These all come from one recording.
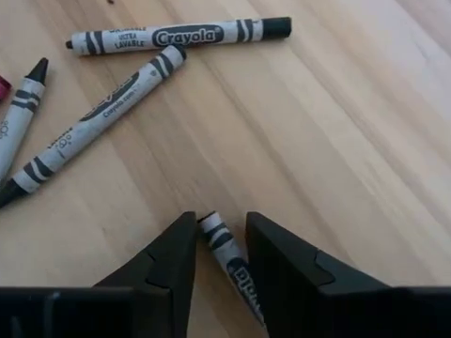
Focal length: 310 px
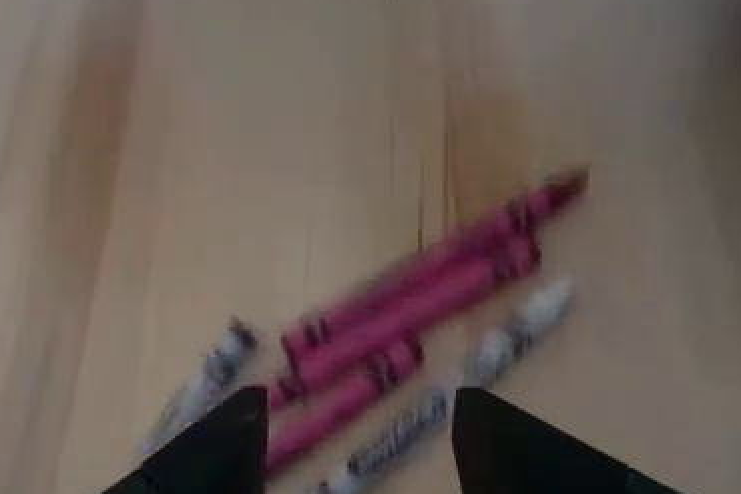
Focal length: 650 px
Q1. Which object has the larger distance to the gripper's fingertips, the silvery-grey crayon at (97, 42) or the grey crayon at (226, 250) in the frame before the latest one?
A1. the silvery-grey crayon

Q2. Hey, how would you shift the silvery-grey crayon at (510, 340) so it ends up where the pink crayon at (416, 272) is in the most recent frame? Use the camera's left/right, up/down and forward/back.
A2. 2 cm to the left / 2 cm up / 1 cm forward

